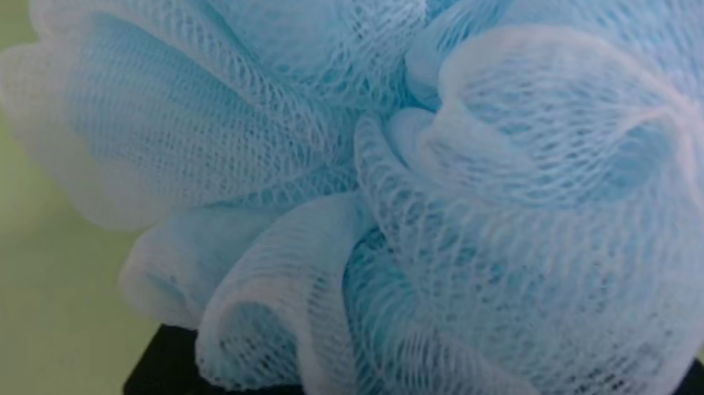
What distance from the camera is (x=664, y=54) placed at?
6.9 cm

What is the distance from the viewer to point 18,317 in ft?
0.469

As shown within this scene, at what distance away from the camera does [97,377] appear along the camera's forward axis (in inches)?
5.83

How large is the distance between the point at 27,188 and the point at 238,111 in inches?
3.65

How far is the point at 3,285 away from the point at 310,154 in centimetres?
12.0

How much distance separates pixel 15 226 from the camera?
138 mm

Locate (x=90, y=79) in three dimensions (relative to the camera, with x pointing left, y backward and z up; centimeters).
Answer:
(5.1, -8.6, 2.3)

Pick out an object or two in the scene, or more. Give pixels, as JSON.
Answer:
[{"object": "pouf", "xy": [391, 175]}]

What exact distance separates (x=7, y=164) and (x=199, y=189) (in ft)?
0.280

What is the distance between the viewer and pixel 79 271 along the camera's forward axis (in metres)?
0.142

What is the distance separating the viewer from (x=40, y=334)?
0.144 m

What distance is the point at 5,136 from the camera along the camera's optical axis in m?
0.134

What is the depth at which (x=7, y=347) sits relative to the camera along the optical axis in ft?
0.473

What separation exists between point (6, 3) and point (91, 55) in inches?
2.85

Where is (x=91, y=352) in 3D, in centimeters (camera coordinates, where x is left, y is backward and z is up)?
(8.5, -14.7, -5.1)
